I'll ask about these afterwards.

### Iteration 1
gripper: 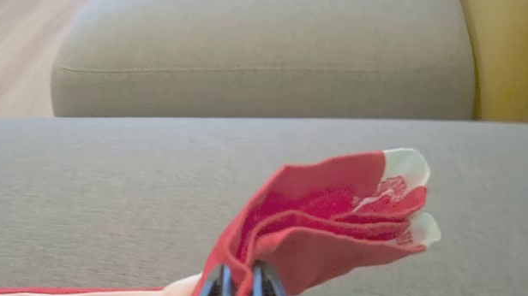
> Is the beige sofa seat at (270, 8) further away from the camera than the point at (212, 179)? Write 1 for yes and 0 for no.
1
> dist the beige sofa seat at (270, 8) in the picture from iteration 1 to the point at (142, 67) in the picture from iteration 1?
17.8 centimeters

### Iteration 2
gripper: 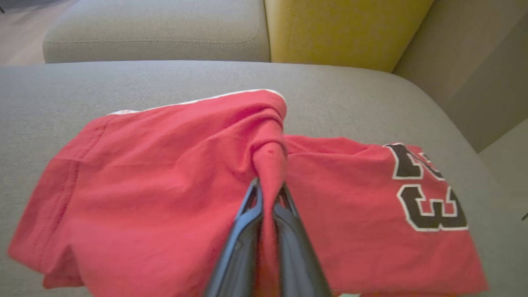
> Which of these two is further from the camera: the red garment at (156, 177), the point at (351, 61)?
the point at (351, 61)
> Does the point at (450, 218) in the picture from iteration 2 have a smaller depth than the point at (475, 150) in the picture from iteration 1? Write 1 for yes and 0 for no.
1
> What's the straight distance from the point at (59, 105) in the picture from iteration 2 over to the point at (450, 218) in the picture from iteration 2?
48.5 centimeters

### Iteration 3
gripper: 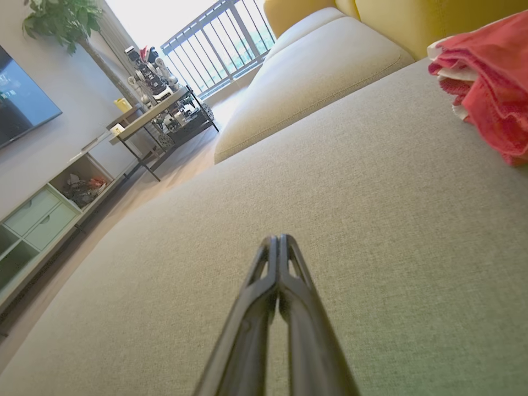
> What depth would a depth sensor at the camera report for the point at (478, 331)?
12.9 centimeters
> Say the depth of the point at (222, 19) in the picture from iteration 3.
370.2 centimeters
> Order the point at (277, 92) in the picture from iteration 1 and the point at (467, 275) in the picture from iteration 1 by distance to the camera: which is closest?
the point at (467, 275) in the picture from iteration 1
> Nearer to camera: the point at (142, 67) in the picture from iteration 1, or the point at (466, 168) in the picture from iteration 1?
the point at (466, 168) in the picture from iteration 1
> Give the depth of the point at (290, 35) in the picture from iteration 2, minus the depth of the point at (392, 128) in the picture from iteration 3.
16.4 centimeters
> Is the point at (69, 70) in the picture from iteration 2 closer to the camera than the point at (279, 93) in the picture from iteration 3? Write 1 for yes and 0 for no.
1
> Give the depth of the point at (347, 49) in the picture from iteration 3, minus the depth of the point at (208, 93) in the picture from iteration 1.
24.6 centimeters
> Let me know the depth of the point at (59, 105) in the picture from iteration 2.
26.9 centimeters
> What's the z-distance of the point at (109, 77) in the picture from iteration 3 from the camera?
336.2 centimeters
